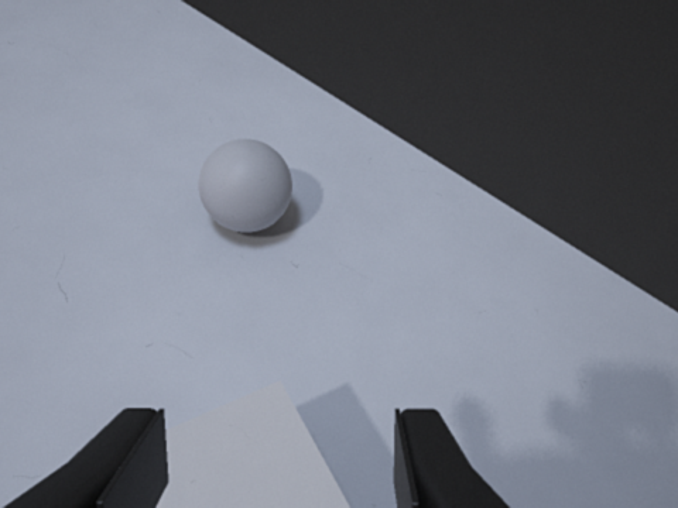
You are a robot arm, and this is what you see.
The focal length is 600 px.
**How far back from the lens is the ball near (245, 185), in centimeters?**
33.9cm

**Work out which of the spot at pixel (489, 158) and the spot at pixel (660, 336) is closer to the camera.**
the spot at pixel (660, 336)

**What's the range from the camera to the spot at pixel (441, 83), in centimeters?**
224.0cm

**Which object, the spot at pixel (414, 196) or the spot at pixel (625, 123), has more distance to the camera?**
the spot at pixel (625, 123)

